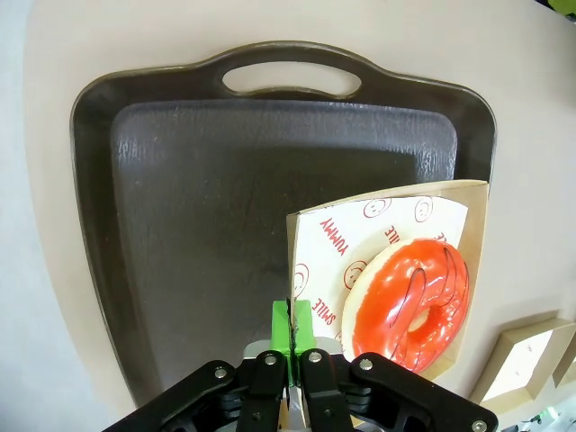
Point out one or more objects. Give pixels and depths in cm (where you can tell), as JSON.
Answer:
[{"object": "red donut", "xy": [410, 304], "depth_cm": 15.9}, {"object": "paper box", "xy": [397, 211]}]

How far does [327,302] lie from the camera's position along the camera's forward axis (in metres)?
0.168

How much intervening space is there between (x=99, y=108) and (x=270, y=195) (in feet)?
0.441

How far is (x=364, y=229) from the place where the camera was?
16.0 cm

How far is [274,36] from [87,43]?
13.6 cm

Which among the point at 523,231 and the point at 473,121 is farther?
the point at 523,231

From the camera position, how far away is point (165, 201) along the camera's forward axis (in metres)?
0.221

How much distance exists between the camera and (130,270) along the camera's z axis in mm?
238

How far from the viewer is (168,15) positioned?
180 millimetres

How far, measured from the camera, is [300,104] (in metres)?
0.205

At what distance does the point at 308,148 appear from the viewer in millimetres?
215

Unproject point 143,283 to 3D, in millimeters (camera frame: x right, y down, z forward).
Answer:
(-116, 51, 243)

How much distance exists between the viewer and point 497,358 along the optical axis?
29.3 cm

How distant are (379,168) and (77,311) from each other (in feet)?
0.951

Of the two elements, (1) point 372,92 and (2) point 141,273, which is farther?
(2) point 141,273

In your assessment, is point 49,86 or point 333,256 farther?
point 49,86

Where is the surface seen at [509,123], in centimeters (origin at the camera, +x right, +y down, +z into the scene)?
(18.3, -8.0, 21.7)

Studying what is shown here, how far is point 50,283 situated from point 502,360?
0.466 meters
